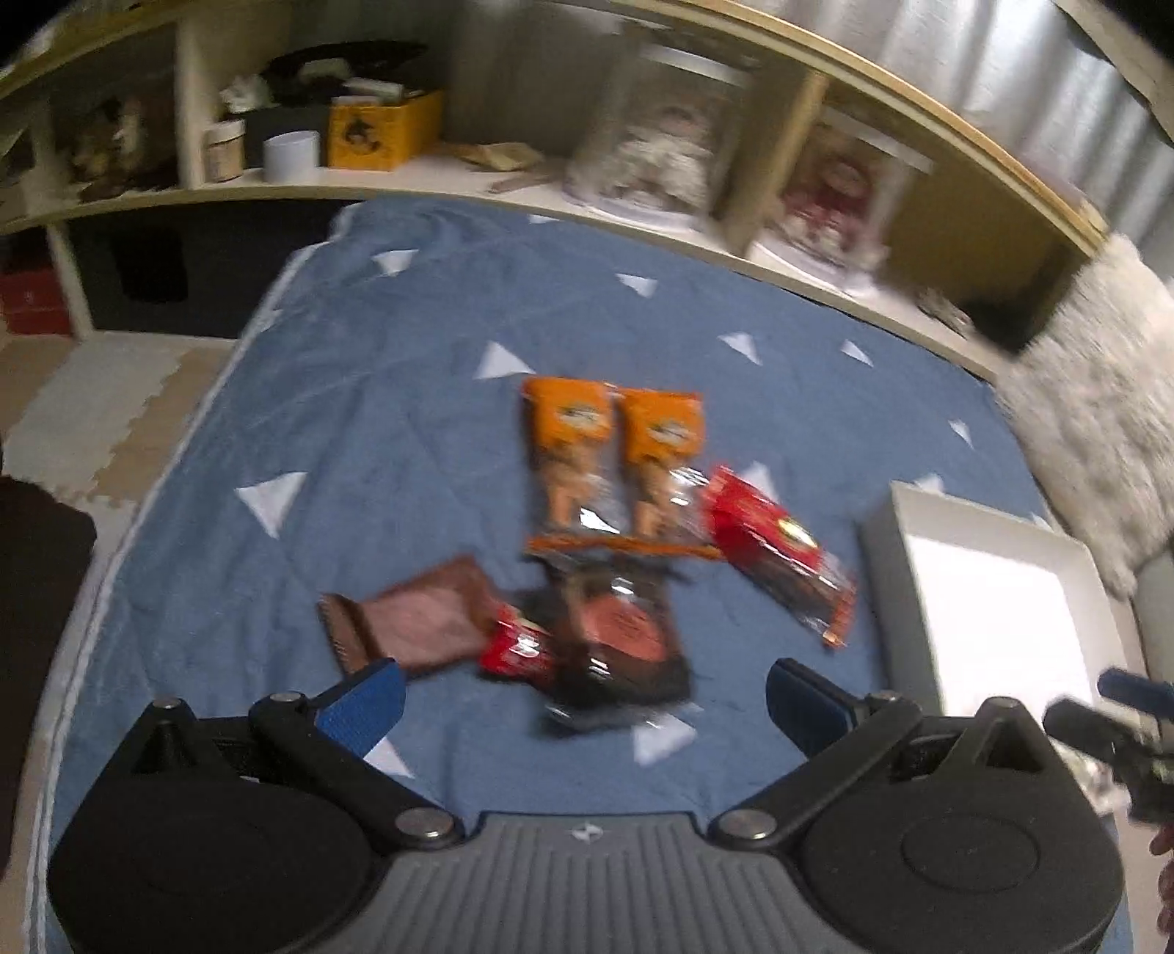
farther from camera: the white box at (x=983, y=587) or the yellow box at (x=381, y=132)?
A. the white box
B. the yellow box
B.
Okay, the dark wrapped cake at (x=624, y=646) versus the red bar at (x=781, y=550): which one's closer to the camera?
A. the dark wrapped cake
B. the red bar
A.
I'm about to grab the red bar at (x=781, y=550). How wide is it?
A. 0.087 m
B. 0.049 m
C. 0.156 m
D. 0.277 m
B.
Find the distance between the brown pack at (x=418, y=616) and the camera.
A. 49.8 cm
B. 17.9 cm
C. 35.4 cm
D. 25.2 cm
D.
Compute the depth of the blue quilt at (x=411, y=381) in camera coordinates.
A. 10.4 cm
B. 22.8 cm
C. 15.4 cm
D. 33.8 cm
D.
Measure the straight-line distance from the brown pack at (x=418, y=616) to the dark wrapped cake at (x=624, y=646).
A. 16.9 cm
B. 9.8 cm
B.
